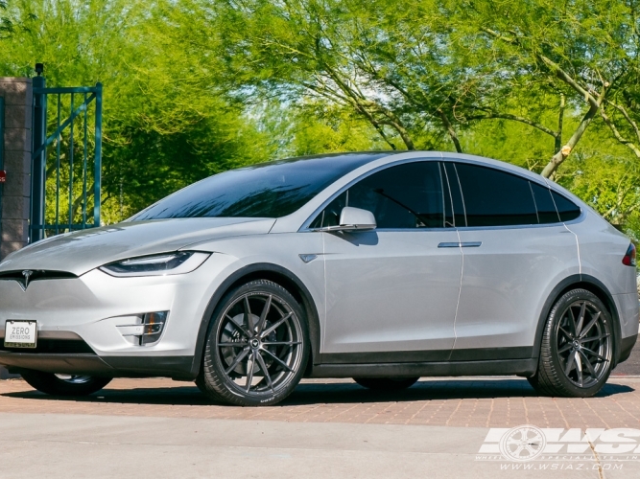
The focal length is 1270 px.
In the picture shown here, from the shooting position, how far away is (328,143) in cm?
4722

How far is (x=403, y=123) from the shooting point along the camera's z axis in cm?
2854

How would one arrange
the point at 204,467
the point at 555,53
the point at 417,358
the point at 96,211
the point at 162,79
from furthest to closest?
1. the point at 162,79
2. the point at 555,53
3. the point at 96,211
4. the point at 417,358
5. the point at 204,467

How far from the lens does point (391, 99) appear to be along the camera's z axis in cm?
2786

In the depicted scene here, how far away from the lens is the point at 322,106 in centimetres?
2923

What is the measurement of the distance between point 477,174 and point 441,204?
0.51 meters

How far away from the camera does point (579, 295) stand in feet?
31.3

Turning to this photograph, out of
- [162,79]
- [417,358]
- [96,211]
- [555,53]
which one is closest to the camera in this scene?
[417,358]

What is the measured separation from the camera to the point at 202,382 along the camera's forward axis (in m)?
7.73

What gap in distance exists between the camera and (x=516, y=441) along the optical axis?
6.29m

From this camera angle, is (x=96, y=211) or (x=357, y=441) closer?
(x=357, y=441)

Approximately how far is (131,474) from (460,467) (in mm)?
1382

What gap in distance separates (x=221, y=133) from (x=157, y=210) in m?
29.9

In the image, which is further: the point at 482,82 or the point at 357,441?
the point at 482,82

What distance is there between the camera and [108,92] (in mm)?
36917

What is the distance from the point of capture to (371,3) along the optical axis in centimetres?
2633

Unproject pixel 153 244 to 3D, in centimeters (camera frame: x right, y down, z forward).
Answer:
(-101, 3, 768)

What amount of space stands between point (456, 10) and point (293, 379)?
1787 centimetres

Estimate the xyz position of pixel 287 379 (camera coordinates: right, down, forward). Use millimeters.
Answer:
(-206, 889, 8015)

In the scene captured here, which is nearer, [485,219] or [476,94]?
[485,219]

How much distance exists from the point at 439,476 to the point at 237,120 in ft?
114

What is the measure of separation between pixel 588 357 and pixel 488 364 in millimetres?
1004

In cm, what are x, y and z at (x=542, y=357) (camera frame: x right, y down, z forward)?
(163, 87, 930)
